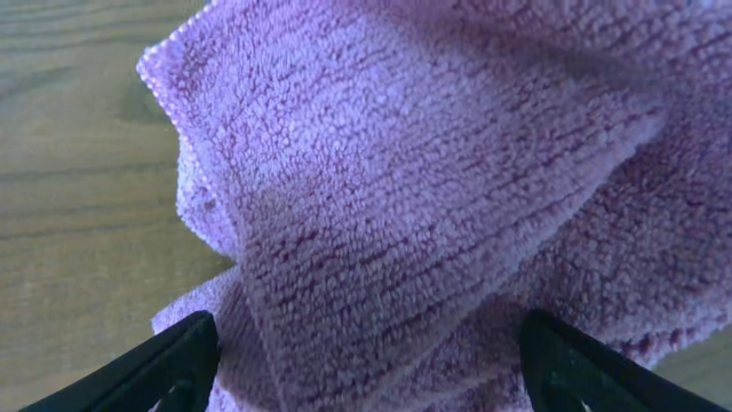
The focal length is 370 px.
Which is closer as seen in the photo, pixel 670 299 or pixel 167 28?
pixel 670 299

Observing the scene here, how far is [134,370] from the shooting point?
0.221ft

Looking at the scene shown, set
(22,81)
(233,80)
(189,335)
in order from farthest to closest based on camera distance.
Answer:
(22,81)
(233,80)
(189,335)

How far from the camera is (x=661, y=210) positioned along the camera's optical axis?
0.088 metres

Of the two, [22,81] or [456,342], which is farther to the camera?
[22,81]

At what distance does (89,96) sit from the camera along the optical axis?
194mm

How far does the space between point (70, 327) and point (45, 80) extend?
13.3 centimetres

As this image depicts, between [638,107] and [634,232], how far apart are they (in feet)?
0.098

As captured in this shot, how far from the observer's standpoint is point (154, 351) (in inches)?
2.93

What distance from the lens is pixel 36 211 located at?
7.04 inches

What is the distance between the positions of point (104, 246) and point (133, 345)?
4.8 cm

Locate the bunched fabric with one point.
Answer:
(366,366)

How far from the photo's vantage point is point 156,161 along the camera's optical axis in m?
0.182

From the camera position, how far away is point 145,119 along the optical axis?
7.41 inches

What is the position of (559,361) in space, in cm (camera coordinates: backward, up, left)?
(-7.3, -3.1, -3.9)

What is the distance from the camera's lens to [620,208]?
9.0 centimetres

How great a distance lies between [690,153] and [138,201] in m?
0.205

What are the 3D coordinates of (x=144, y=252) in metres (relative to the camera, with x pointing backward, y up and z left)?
(-0.170, -0.022, 0.100)
